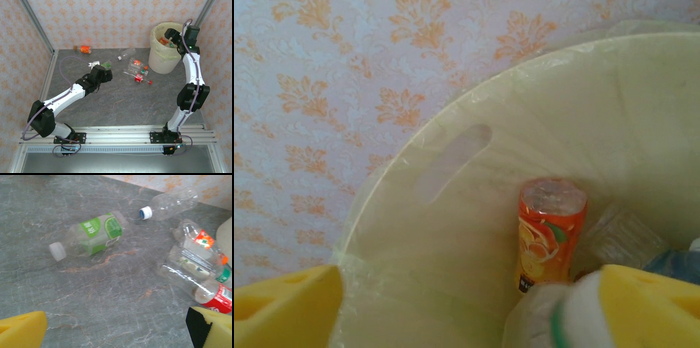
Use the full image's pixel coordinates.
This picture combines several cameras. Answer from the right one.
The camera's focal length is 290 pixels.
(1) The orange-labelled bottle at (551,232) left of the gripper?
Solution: no
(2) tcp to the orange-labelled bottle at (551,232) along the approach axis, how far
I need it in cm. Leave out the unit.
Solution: 13.8
